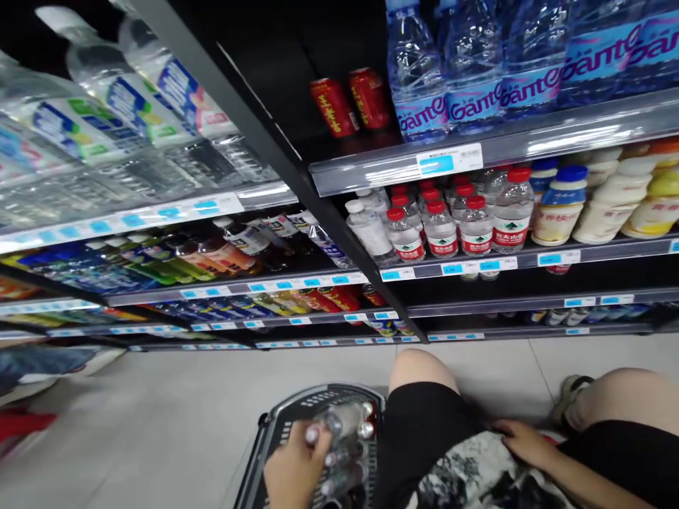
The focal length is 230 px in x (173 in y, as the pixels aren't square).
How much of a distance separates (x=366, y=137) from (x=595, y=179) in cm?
44.2

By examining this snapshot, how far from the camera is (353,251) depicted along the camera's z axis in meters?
0.451

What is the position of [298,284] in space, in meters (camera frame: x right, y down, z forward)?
(-0.095, 0.099, 0.624)

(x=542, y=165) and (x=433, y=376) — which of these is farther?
(x=433, y=376)

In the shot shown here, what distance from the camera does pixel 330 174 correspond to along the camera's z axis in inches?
12.78

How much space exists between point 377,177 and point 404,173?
0.038m

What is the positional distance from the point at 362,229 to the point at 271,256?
0.301 m

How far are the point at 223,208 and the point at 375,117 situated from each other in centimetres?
34.9

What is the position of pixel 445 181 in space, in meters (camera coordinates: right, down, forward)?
(0.264, -0.248, 0.518)

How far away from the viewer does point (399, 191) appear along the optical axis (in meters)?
0.474

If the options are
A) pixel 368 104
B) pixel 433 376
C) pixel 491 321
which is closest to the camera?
pixel 368 104

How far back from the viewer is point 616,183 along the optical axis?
238 mm

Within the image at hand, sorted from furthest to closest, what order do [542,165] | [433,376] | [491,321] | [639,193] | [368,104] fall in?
[491,321], [433,376], [368,104], [542,165], [639,193]

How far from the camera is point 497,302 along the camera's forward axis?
2.270ft

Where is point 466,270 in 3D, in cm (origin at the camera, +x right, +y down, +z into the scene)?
(27.2, 4.7, 44.0)

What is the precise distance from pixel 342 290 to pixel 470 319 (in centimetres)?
59.3

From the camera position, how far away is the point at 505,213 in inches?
14.95

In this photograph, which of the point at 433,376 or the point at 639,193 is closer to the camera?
the point at 639,193

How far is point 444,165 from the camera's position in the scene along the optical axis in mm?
259

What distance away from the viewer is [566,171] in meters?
0.263

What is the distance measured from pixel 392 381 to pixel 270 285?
0.437 m

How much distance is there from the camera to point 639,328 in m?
0.608

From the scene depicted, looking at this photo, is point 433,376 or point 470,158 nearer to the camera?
point 470,158
